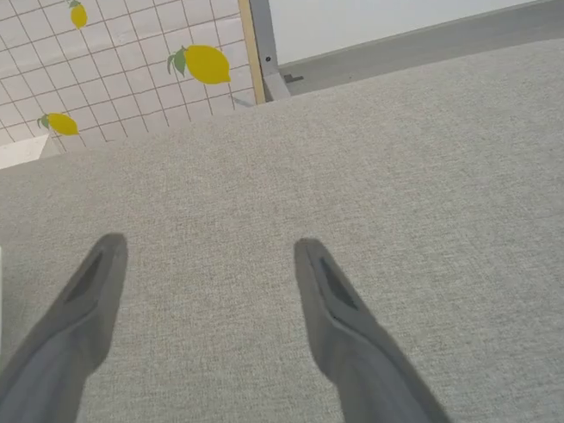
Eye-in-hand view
pixel (353,65) depth estimate: 982 millimeters.
nearer the camera, pixel (381,144) or pixel (360,204): Pixel (360,204).
pixel (533,92) distance from viewpoint: 328 millimeters.
farther target (pixel (505,242), pixel (405,411)): Pixel (505,242).
